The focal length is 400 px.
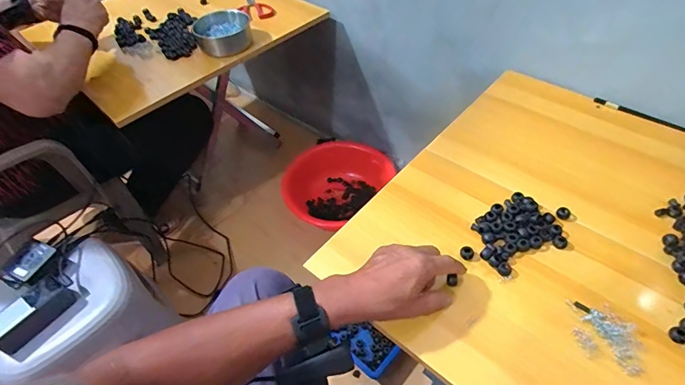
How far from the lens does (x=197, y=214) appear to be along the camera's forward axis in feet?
4.055

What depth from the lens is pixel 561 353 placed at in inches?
17.75

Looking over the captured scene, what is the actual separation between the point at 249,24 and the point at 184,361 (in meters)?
0.787

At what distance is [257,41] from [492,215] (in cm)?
67.3

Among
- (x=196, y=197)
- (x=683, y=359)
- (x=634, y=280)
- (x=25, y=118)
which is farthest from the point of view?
(x=196, y=197)

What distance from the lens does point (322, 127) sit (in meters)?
1.565

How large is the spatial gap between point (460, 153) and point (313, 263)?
0.978ft

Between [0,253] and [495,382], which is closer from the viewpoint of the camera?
[495,382]

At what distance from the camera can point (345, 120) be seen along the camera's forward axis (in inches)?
53.39

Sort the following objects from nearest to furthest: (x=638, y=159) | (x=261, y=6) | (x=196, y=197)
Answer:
(x=638, y=159), (x=261, y=6), (x=196, y=197)

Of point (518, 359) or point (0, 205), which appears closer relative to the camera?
point (518, 359)

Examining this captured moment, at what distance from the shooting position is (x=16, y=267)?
72.4cm

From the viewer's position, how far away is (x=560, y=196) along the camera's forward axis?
589 mm

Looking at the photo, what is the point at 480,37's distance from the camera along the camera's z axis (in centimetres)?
82.6

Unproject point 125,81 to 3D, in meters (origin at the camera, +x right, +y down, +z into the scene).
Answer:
(-0.485, -0.247, 0.885)

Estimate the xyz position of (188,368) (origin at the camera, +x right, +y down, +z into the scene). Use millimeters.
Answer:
(-142, 162, 372)

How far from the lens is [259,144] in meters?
1.549

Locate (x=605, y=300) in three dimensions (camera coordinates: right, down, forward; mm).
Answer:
(309, 127, 482)

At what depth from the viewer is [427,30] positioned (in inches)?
36.49

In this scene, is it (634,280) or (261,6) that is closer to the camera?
(634,280)

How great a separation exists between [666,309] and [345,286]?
370 mm

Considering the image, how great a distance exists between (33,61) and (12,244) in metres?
0.407

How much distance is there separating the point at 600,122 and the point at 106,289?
0.915 m
